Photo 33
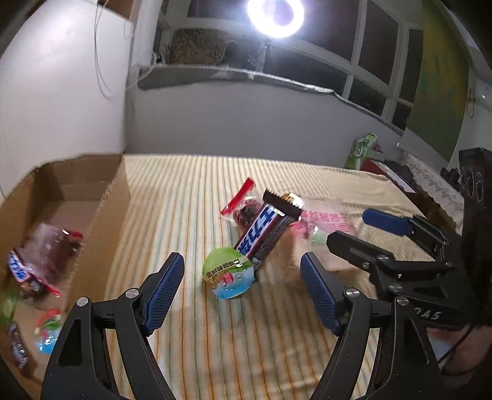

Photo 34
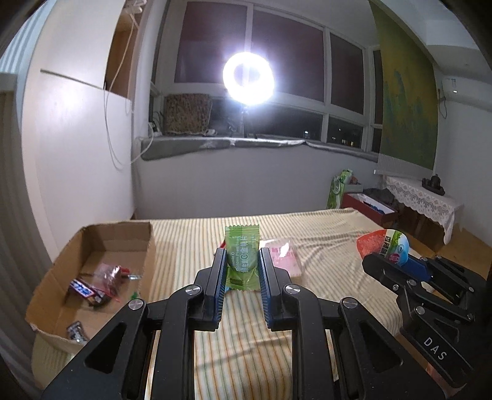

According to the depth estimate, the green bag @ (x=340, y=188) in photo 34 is 99.1 cm from the camera.
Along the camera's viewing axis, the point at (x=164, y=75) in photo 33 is 52.1 cm out.
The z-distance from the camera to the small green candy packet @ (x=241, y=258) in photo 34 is 11.2 cm.
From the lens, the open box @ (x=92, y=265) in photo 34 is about 25.8 cm away.
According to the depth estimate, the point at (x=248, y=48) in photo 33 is 101.0 cm from the camera.
